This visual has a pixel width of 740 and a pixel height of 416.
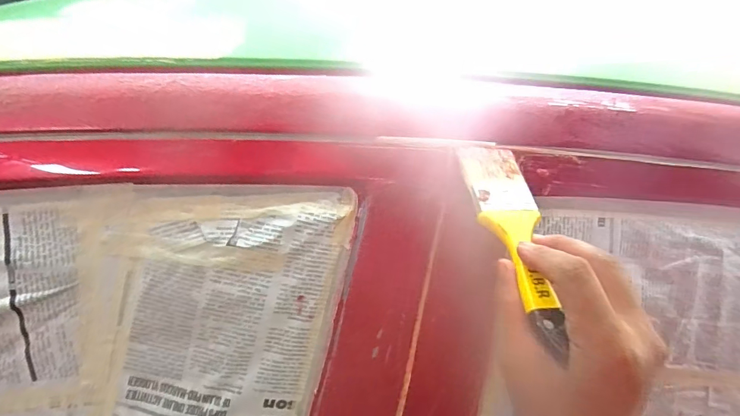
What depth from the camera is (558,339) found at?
0.24m

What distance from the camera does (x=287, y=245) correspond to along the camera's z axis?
339mm

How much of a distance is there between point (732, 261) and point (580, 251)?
0.824 feet

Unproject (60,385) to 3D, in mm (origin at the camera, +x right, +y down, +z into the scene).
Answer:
(-244, 141, 339)

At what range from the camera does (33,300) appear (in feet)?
1.06

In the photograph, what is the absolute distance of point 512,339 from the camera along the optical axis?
10.48 inches

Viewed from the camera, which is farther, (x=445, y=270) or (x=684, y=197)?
(x=684, y=197)

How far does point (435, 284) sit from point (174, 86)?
26.4 cm

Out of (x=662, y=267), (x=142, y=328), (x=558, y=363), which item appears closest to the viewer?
(x=558, y=363)

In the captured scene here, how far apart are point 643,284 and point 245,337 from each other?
0.36m

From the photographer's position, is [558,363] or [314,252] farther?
[314,252]

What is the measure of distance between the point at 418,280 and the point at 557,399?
144 millimetres

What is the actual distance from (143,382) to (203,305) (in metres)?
0.08

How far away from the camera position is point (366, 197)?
350mm

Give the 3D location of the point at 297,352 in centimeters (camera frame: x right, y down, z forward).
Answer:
(-6.0, 11.9, 35.5)

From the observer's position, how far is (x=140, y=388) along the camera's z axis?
0.34 m

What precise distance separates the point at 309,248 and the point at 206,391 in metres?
0.14

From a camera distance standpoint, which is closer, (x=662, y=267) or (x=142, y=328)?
(x=142, y=328)

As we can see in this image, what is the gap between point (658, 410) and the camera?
43.0cm

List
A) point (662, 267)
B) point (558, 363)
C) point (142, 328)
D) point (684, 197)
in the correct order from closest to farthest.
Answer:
point (558, 363), point (142, 328), point (662, 267), point (684, 197)

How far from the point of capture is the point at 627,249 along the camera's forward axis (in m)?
0.39

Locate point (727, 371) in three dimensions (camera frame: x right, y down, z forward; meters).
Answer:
(0.354, 0.162, 0.426)

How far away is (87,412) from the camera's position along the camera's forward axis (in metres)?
0.35
